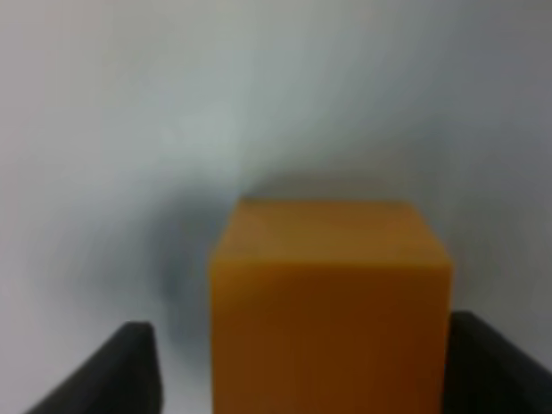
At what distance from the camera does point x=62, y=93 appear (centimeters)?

13.1cm.

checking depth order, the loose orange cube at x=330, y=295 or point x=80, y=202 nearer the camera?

The loose orange cube at x=330, y=295 is closest.

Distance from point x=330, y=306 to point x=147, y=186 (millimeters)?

The distance is about 62mm.

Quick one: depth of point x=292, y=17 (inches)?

Estimated at 4.9in.

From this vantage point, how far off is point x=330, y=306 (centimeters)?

It's 9.6cm away.

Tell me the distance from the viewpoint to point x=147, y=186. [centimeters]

About 13.5cm from the camera.

